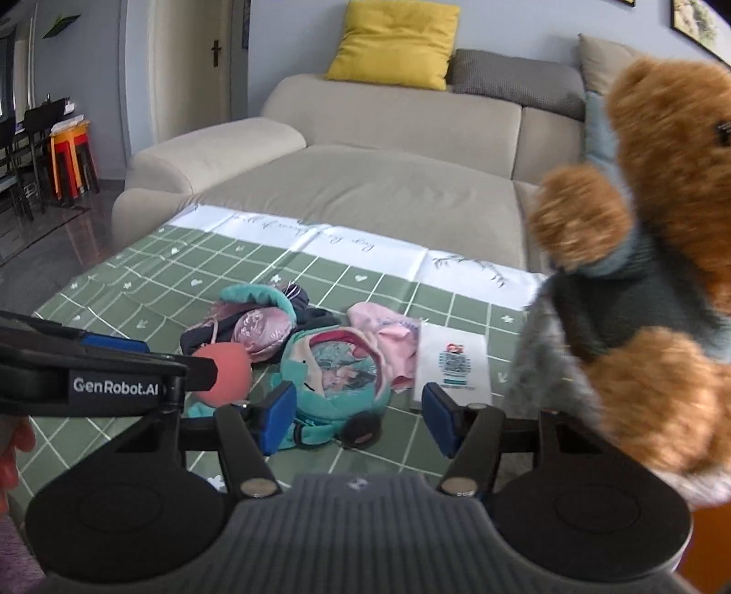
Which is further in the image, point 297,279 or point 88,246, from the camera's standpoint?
point 88,246

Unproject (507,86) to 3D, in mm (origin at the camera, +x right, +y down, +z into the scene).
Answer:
(490, -738, 886)

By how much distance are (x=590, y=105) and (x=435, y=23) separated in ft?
2.006

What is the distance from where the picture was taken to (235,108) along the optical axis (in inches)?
94.40

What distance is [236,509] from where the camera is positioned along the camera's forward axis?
0.048 meters

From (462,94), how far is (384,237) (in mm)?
795

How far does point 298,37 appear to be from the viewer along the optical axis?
1.118 meters

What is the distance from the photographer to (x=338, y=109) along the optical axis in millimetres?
1070

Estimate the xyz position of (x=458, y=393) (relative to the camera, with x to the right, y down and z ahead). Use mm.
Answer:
(81, 70, 269)

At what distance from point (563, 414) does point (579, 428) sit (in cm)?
1.1

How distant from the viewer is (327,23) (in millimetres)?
1051

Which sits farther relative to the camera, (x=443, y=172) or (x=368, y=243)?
(x=443, y=172)

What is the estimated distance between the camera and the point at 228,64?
7.103 ft

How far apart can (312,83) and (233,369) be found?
1.220 metres

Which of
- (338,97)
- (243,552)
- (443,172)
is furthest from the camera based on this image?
(338,97)

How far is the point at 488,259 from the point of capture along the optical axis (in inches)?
20.27

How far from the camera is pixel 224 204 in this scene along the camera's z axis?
63.1 centimetres

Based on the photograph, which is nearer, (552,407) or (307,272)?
(552,407)

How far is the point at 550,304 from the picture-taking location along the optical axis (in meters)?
0.127

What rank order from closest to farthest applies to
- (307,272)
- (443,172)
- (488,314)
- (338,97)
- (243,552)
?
(243,552) < (488,314) < (307,272) < (443,172) < (338,97)

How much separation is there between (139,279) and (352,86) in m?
1.019

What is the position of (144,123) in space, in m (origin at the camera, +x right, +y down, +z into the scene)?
(-1.447, -1.239, 1.710)

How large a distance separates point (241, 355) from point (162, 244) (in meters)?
0.350
